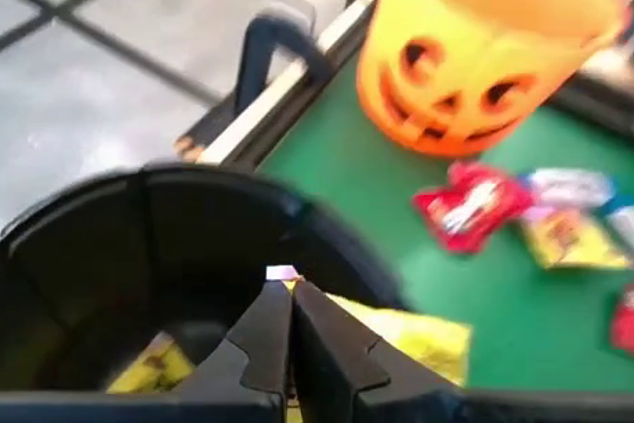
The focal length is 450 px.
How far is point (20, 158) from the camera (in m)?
1.375
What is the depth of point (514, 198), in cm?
34.6
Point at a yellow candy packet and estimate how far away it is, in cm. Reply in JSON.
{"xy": [569, 241], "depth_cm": 35.0}
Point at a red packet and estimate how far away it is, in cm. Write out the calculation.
Position in the image: (467, 208)
Edges: (434, 233), (506, 174)
Apparent size = √((506 − 434)² + (233 − 174)²) = 93 px
True size ≈ 7.4 cm
Depth = focal length × true size ÷ apparent size = 450 × 7.4 ÷ 93 = 35.8 cm
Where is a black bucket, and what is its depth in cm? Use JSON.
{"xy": [133, 257], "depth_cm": 22.7}
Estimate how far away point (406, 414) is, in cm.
4.5
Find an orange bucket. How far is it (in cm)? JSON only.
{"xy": [479, 40], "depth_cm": 29.2}
